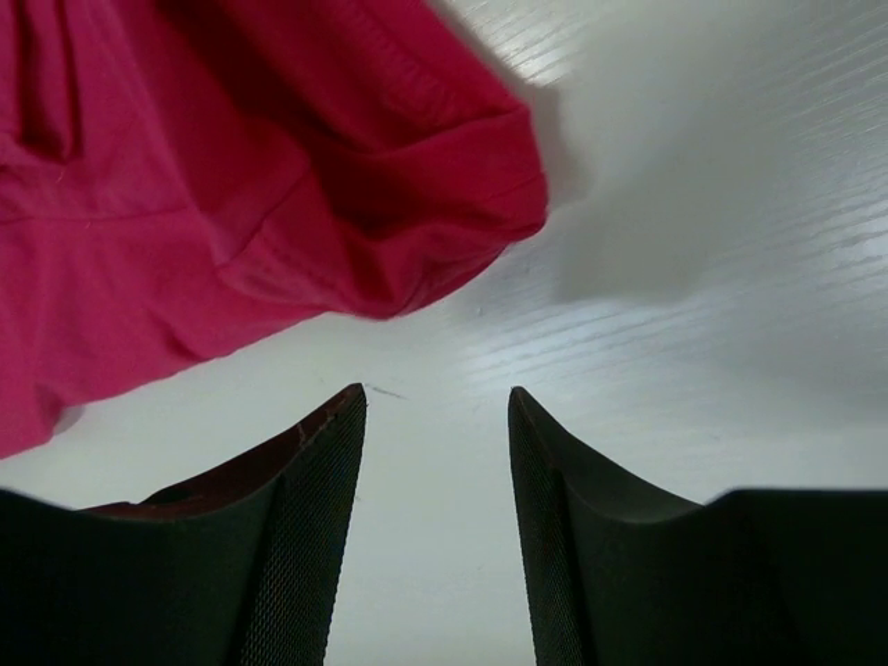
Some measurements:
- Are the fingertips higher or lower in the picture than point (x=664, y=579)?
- The fingertips are higher in the picture.
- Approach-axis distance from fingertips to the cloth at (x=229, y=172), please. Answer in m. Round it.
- The cloth at (x=229, y=172) lies ahead of the gripper tips, along the gripper axis, by 0.04 metres.
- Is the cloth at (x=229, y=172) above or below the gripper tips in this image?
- In the image, the cloth at (x=229, y=172) is above the gripper tips.
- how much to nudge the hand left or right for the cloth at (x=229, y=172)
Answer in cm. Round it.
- Taken left-right from the claw, the cloth at (x=229, y=172) is located 5 centimetres to the left.
